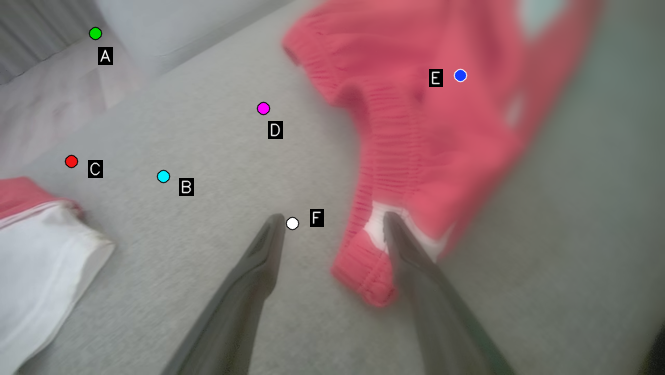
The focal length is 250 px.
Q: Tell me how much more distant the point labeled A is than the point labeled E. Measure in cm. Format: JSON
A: {"estimate_cm": 227.5}
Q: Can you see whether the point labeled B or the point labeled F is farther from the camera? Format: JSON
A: {"estimate": "point labeled B"}
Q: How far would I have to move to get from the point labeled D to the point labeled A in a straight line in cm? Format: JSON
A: {"estimate_cm": 358.0}
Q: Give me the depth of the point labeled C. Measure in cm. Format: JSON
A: {"estimate_cm": 21.9}
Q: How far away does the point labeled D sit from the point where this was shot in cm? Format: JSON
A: {"estimate_cm": 19.2}
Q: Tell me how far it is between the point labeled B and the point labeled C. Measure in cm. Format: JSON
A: {"estimate_cm": 12.9}
